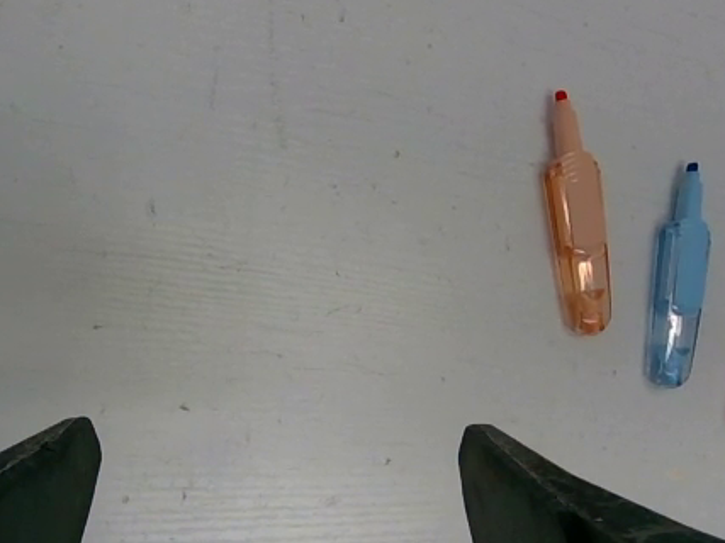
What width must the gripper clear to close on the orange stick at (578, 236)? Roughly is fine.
3 centimeters
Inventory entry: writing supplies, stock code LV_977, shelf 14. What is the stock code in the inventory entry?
LV_977
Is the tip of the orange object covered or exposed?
The tip of the orange object is exposed.
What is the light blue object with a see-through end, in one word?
Marker
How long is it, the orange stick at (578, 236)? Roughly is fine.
12 centimeters
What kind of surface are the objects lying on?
They are lying on a pale, scuffed flat surface with small dark specks.
